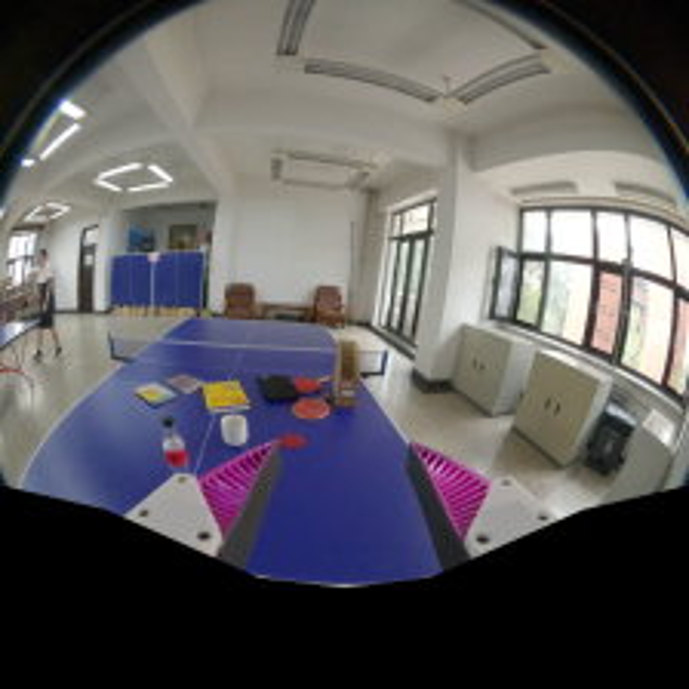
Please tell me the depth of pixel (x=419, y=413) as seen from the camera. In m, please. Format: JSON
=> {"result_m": 2.80}
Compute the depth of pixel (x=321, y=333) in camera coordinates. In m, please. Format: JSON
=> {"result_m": 2.51}
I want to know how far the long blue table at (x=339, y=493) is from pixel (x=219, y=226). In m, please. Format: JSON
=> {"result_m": 6.49}
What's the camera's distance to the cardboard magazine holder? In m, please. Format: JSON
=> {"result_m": 1.19}
